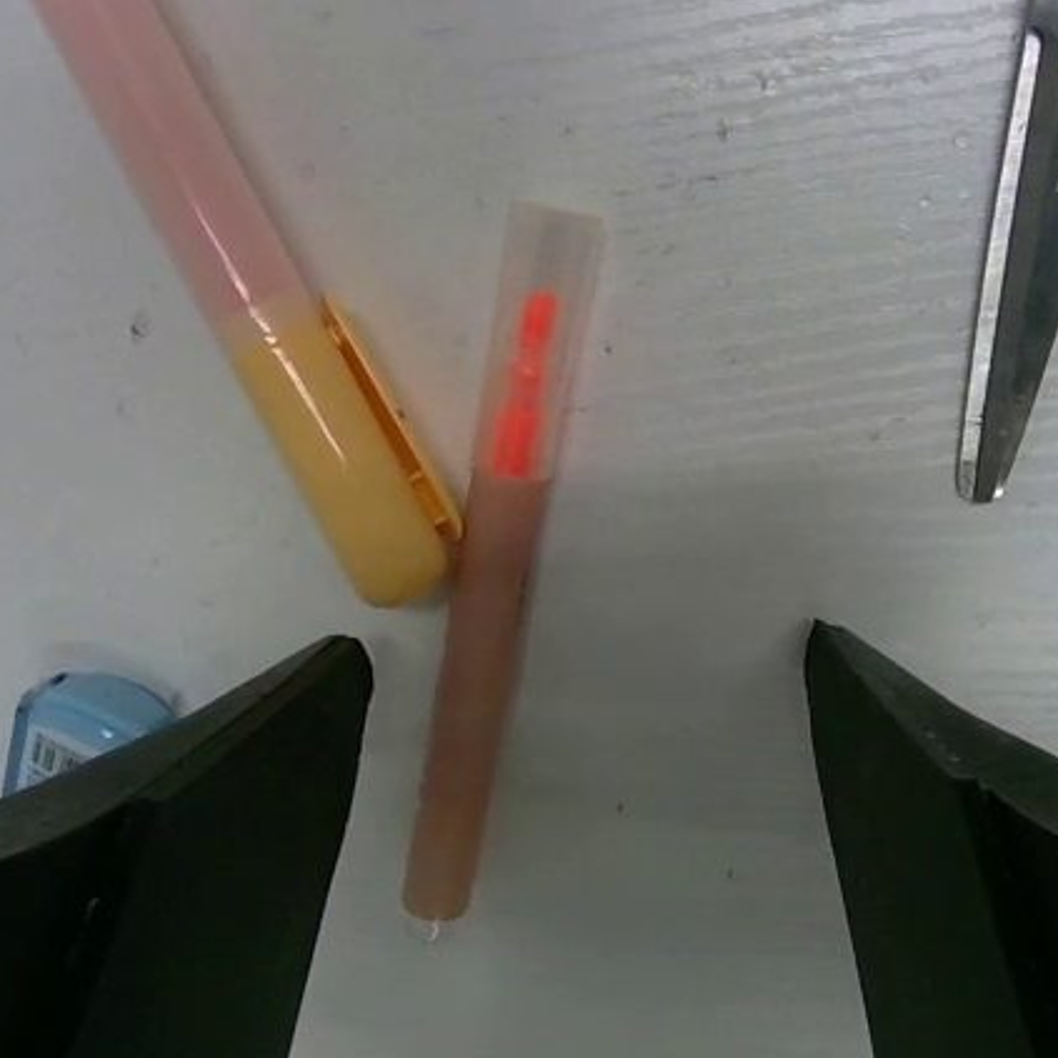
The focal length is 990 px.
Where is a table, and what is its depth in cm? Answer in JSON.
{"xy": [584, 649], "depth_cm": 15.5}
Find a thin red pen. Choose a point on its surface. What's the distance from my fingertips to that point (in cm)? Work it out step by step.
Where the fingertips would meet: at (585, 652), depth: about 14.9 cm
Thin red pen: at (488, 569), depth: about 15.0 cm
Forward = object depth - fingertip depth = 15.0 - 14.9 = 0.1 cm
Right of the fingertips: about -1.5 cm
Down from the fingertips: about -1.2 cm
Straight-line distance = sqrt(forward^2 + right^2 + down^2) = sqrt(0.1^2 + (-1.5)^2 + (-1.2)^2) = 1.9 cm
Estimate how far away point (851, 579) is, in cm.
14.6
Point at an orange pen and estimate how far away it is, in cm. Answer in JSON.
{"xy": [228, 266], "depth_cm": 14.7}
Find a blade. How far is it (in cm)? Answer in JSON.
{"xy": [1051, 196], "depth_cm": 12.9}
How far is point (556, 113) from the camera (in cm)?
13.9
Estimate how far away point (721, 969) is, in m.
0.163
